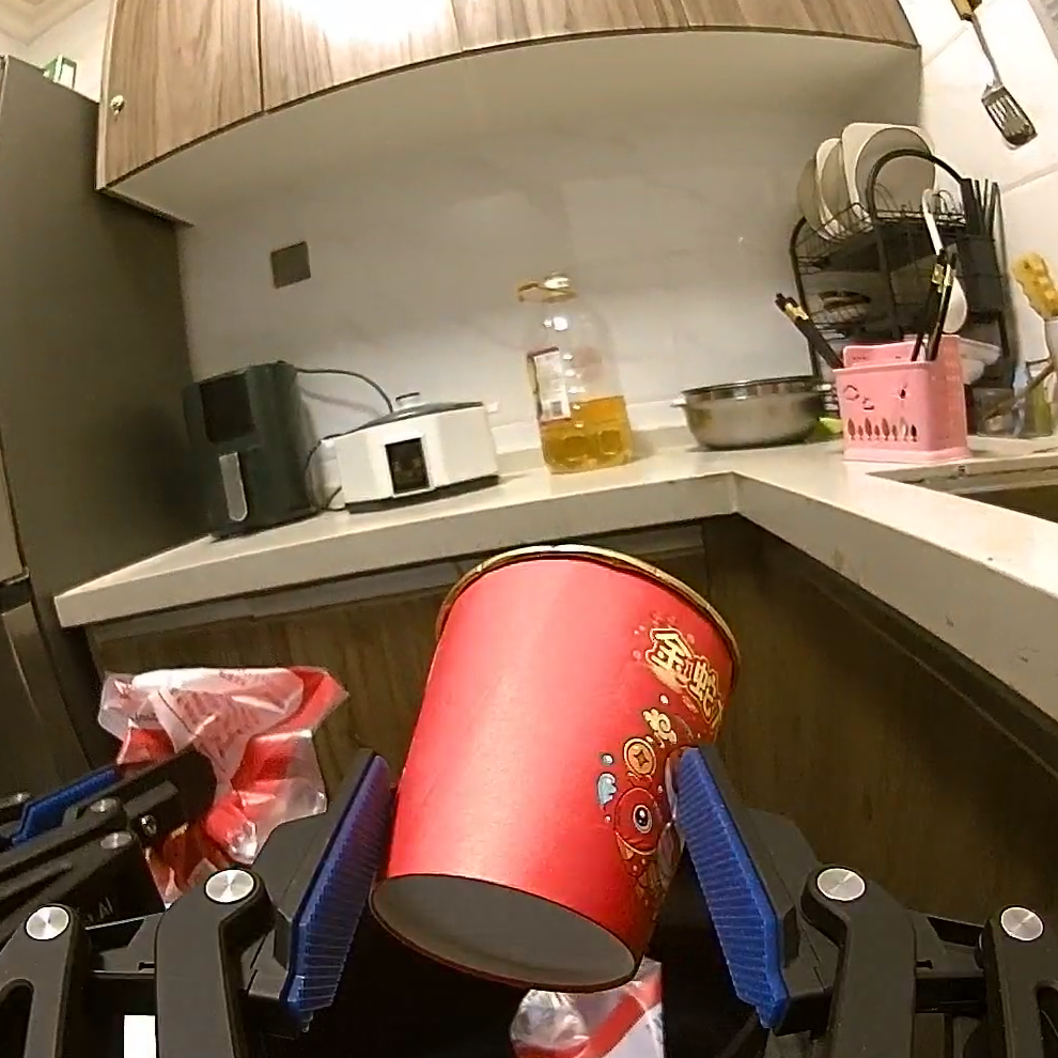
Not the length, the width: how wide is the red paper cup at column 564, row 734? Tell me briefly.
Answer:
0.051 m, roughly.
